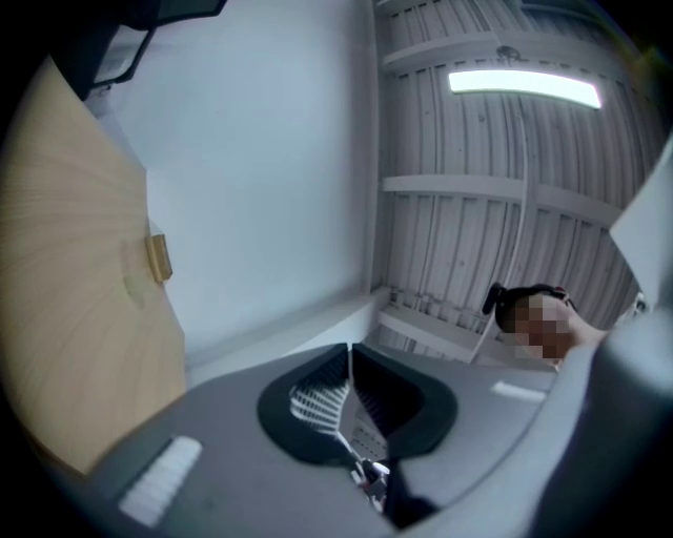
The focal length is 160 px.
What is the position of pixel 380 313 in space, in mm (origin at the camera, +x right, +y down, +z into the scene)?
(438, 583, 1834)

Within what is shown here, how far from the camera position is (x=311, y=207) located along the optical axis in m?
1.145

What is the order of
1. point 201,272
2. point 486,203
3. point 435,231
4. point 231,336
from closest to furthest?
point 201,272 < point 231,336 < point 486,203 < point 435,231

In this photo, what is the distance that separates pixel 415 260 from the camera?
5.570 ft

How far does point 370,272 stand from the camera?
173.9 cm

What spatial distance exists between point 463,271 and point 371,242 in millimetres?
993

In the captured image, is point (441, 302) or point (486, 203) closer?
point (486, 203)

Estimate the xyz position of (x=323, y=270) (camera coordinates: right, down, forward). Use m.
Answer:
(-0.180, 0.045, 1.382)

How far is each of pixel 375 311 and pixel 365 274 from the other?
1.510ft

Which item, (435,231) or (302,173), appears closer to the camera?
(302,173)

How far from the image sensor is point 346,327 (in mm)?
1445

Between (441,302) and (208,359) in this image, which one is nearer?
(208,359)

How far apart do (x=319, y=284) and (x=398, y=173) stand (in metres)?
1.475

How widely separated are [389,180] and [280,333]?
67.99 inches

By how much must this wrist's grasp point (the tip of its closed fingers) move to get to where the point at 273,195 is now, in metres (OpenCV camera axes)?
(-0.460, -0.505, 0.816)

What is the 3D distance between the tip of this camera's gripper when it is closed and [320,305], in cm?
140.3

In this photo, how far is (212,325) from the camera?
0.812 metres

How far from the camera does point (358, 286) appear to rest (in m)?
1.804

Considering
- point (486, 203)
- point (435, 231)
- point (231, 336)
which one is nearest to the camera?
point (231, 336)

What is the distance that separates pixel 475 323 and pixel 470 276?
0.528 m

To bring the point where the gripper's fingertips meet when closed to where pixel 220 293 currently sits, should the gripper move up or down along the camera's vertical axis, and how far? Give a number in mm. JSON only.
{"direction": "down", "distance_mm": 122}

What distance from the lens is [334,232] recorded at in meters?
1.368

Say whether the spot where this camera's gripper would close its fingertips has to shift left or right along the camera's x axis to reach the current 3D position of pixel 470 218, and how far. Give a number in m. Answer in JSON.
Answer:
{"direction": "right", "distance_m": 1.181}

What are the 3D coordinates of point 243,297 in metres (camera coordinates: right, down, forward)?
(-0.668, 0.217, 0.938)

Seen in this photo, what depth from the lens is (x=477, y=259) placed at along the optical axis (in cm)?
124.8

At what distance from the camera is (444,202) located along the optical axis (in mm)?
1352

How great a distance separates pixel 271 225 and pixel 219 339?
86.7 centimetres
